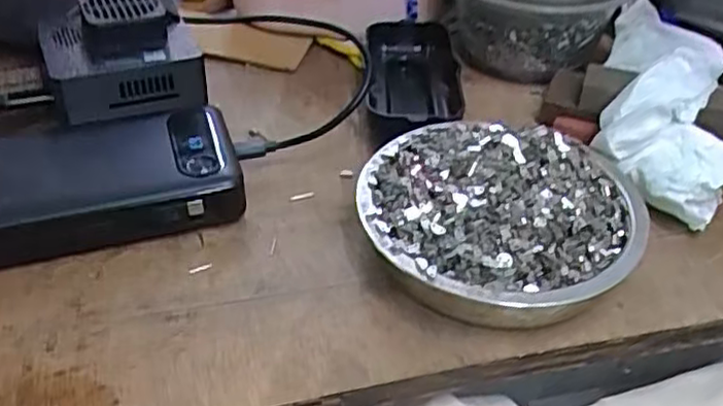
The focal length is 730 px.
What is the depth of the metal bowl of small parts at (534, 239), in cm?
32.4
